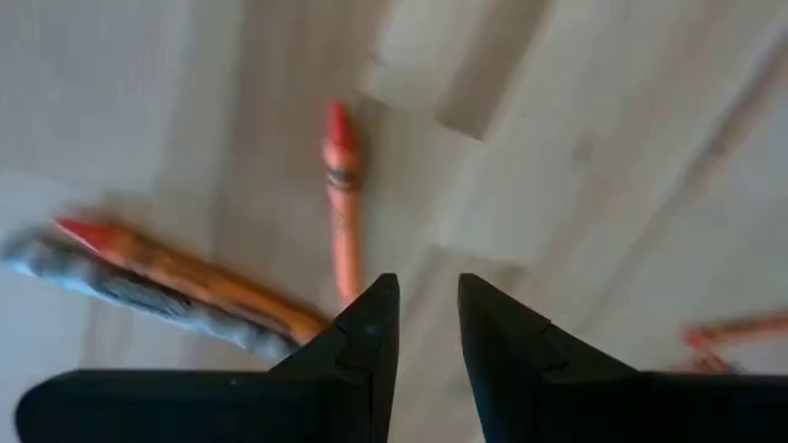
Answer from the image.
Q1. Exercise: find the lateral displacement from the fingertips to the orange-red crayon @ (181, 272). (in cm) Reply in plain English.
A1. The arm's lateral step to align the jaws with the orange-red crayon @ (181, 272) is 7.4 cm to the left.

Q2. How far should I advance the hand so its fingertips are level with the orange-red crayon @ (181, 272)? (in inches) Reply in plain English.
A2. The forward offset of the orange-red crayon @ (181, 272) from the gripper's fingertips along the tool axis is 0.4 in.

